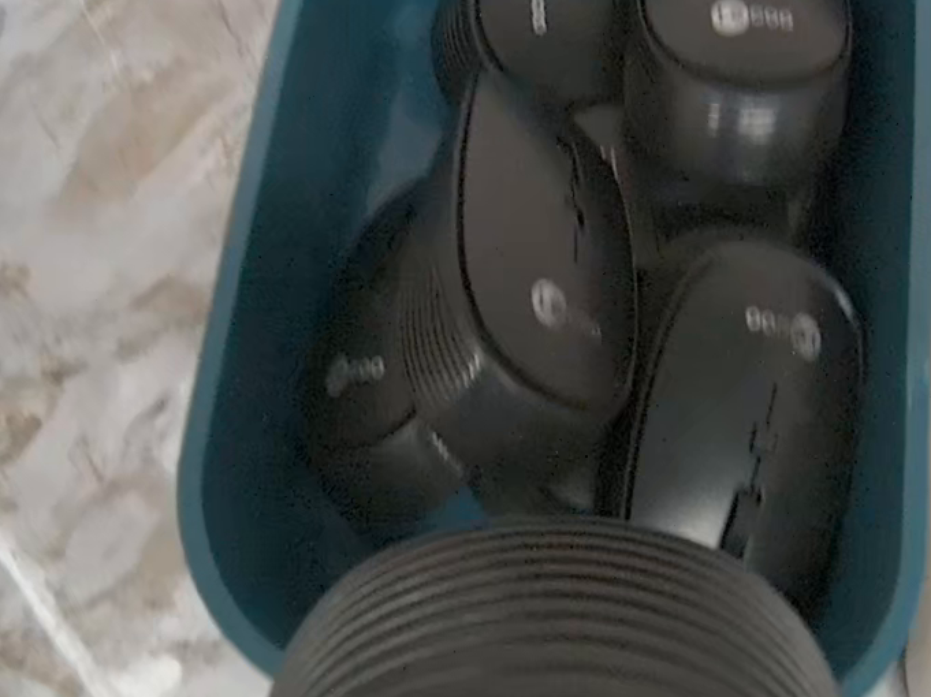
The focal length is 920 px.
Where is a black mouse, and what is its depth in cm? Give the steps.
Position in the image: (733, 451)
Edge pixels: (637, 392), (855, 443)
Size in pixels = sqrt((855 - 637)^2 + (443 - 392)^2) = 224 px
Real size: about 5.7 cm
Depth = focal length * real size / size in pixels = 920 * 5.7 / 224 = 23.4 cm
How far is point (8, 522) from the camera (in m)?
0.26
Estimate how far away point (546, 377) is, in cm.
20.2
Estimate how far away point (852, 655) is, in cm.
20.1
